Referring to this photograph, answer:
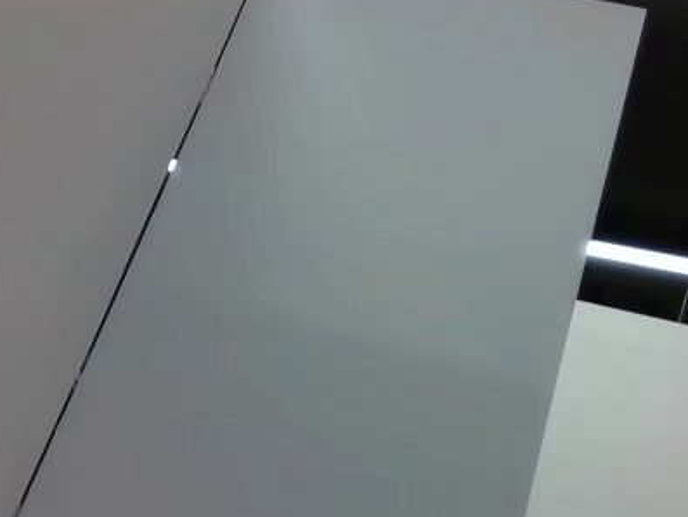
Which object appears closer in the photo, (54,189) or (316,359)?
(54,189)

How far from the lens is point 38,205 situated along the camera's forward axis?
0.783 m

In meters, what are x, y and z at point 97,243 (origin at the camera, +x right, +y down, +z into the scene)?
(-0.209, -0.013, 0.888)

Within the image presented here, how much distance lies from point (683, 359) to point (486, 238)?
1749 mm

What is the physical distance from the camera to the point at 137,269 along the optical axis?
0.956 metres

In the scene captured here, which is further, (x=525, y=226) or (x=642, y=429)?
(x=642, y=429)

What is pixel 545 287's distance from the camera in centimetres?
93.6

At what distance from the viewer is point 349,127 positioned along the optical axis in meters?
1.029

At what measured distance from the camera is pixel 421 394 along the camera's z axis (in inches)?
34.99

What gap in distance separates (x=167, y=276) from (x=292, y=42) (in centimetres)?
29.0

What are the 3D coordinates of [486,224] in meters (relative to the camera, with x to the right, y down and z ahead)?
(0.128, -0.030, 0.970)

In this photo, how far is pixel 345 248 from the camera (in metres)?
0.962

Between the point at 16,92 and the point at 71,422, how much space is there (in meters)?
0.298

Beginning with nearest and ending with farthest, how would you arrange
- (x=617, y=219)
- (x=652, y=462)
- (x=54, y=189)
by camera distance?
1. (x=54, y=189)
2. (x=652, y=462)
3. (x=617, y=219)

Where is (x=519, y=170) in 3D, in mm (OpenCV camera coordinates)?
(161, -80, 998)

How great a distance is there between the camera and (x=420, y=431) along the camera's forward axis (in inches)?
34.33

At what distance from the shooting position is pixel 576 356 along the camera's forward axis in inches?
100.98

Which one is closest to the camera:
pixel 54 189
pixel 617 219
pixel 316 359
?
pixel 54 189

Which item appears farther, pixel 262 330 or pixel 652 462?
pixel 652 462

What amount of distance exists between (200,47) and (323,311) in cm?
28.9

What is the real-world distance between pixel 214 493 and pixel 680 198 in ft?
8.435

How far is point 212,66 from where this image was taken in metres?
1.057

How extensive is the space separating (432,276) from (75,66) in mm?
356
